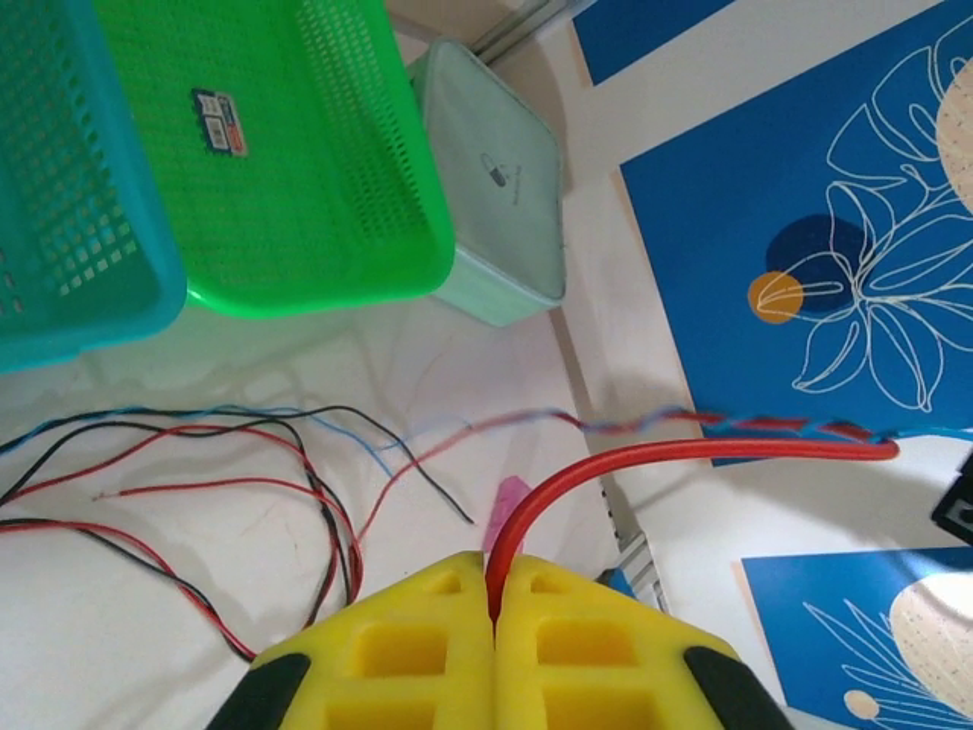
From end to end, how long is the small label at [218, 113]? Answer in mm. 53
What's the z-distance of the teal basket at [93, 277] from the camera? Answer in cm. 34.1
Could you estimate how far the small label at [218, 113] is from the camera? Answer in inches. 19.1
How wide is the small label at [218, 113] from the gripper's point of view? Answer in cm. 3.3
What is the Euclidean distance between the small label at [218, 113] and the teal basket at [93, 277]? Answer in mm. 211
